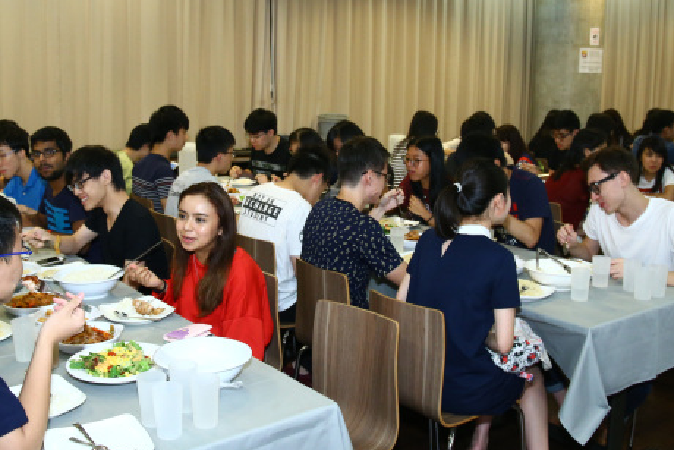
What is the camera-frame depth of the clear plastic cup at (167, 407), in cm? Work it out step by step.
Opposite edges: (167, 381), (167, 440)
Real size across the line of sight: about 14.0 cm
Size in pixels = 440 - 381 = 59 px
Focal length: about 730 px
Distance = focal length * real size / size in pixels = 730 * 14.0 / 59 = 173.2 cm
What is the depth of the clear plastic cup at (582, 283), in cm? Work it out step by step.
Opposite edges: (582, 265), (578, 301)
Real size across the line of sight: about 14.4 cm
Size in pixels = sqrt((582 - 578)^2 + (301 - 265)^2) = 36 px
Distance = focal length * real size / size in pixels = 730 * 14.4 / 36 = 292.0 cm
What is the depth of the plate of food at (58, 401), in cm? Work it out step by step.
Opposite edges: (9, 387), (86, 398)
Real size across the line of sight: about 20.4 cm
Size in pixels = sqrt((86 - 9)^2 + (398 - 387)^2) = 78 px
Distance = focal length * real size / size in pixels = 730 * 20.4 / 78 = 190.9 cm
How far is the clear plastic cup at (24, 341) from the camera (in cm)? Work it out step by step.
Opposite edges: (22, 316), (28, 362)
Real size across the line of sight: about 14.3 cm
Size in pixels = sqrt((28 - 22)^2 + (362 - 316)^2) = 46 px
Distance = focal length * real size / size in pixels = 730 * 14.3 / 46 = 226.9 cm
